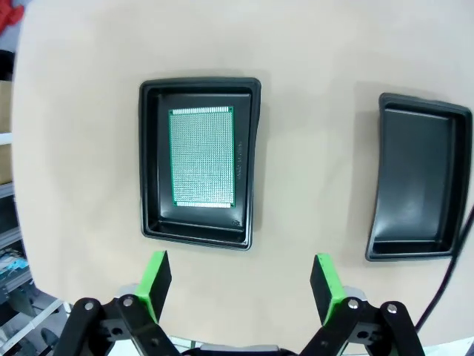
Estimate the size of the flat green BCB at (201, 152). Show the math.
Actual span ~ 11.9 cm
Endpoints: (201, 107), (202, 206)
Span in pixels = sqrt((202 - 201)**2 + (206 - 107)**2) = 99 px
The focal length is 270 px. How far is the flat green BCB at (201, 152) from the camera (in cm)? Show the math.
Distance = focal length * actual span / span in pixels = 270 * 11.9 / 99 = 32.5 cm
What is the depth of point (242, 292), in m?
0.341
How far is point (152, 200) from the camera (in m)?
0.319
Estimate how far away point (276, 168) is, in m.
0.303
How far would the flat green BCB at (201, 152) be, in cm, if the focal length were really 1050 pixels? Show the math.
Distance = focal length * actual span / span in pixels = 1050 * 11.9 / 99 = 126.2 cm
